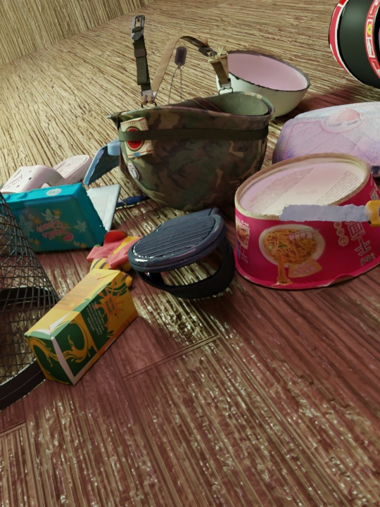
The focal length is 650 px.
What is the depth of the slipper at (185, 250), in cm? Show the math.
Edges: (132, 268), (228, 241)
Physical size parallel to the image plane ~ 10.8 cm
Size in the image = sqrt((228 - 132)**2 + (268 - 241)**2) = 100 px
Distance from the camera = focal length * physical size / size in the image = 650 * 10.8 / 100 = 70.2 cm
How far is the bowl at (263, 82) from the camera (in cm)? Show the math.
Edges: (227, 52), (303, 99)
Physical size parallel to the image plane ~ 14.7 cm
Size in the image = sqrt((303 - 227)**2 + (99 - 52)**2) = 89 px
Distance from the camera = focal length * physical size / size in the image = 650 * 14.7 / 89 = 107.4 cm
